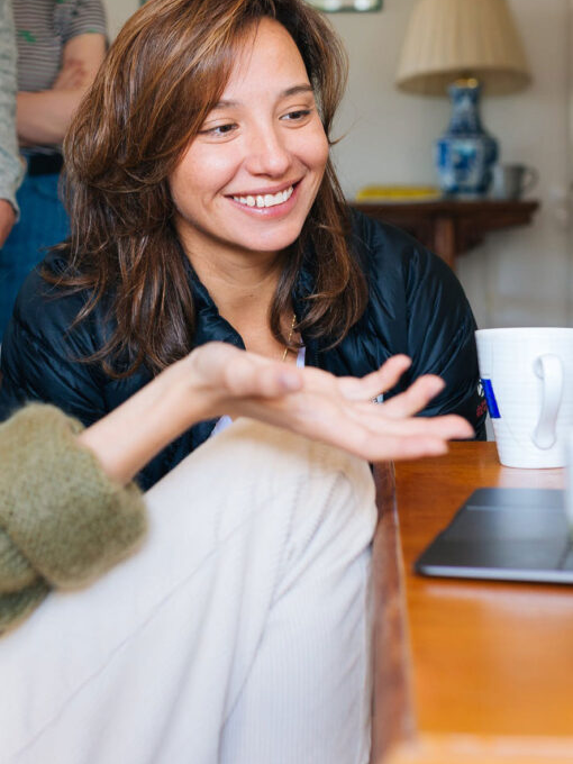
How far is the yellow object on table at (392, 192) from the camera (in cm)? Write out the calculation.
Edge pixels: (357, 193), (441, 193)
Real size ≈ 28.0 cm
Apparent size = 441 - 357 = 84 px
Focal length ≈ 1240 px
Depth = focal length · real size / apparent size = 1240 · 28.0 / 84 = 413.3 cm
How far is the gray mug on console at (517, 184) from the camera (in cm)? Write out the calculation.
Edge pixels: (492, 182), (536, 181)
Real size ≈ 14.9 cm
Apparent size = √((536 - 492)² + (182 - 181)²) = 44 px
Depth = focal length · real size / apparent size = 1240 · 14.9 / 44 = 419.9 cm
